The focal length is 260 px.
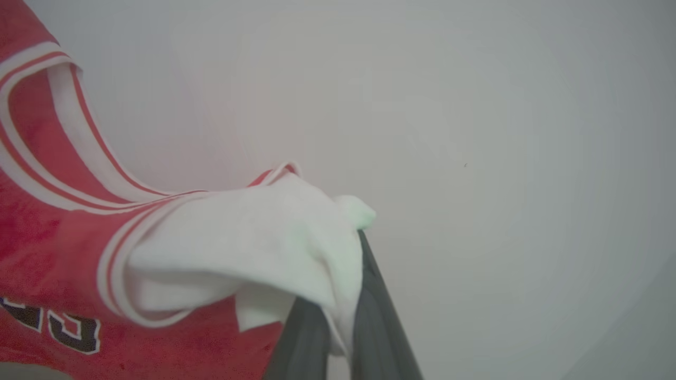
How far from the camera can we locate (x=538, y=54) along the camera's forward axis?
27.5 cm
